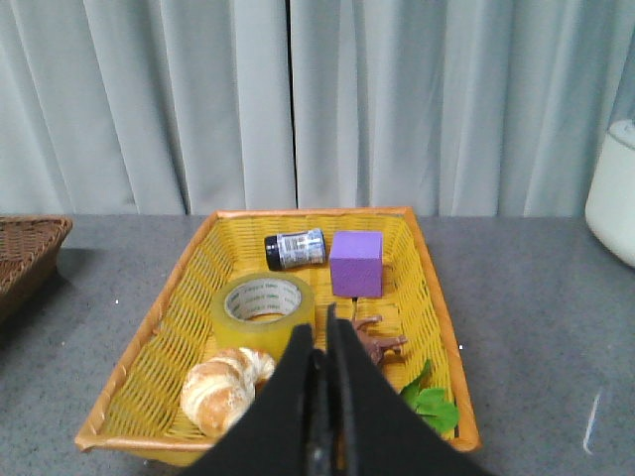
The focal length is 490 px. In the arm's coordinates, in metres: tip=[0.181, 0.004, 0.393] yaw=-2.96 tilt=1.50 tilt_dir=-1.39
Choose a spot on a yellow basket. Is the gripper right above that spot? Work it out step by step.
Yellow basket: at (437, 328)
Where the gripper would land: below the image
Error right in the image ~ 0.101 m
Error up in the image ~ 0.291 m
Image right, in the arm's axes = (cos(yaw), sin(yaw)) = (cos(-2.96), sin(-2.96)) = (-0.984, -0.181)
Image up, in the arm's axes = (-sin(yaw), cos(yaw)) = (0.181, -0.984)
Move = error right * image right + error up * image up = 0.101 * (-0.984, -0.181) + 0.291 * (0.181, -0.984) = (-0.047, -0.305) m
Goal = tip + move = (0.181, 0.004) + (-0.047, -0.305) = (0.134, -0.301) m
Length of the move = sqrt((-0.047)**2 + (-0.305)**2) = 0.309 m
Lined up (within 0.02 m)? 0.309 >= 0.02, so no
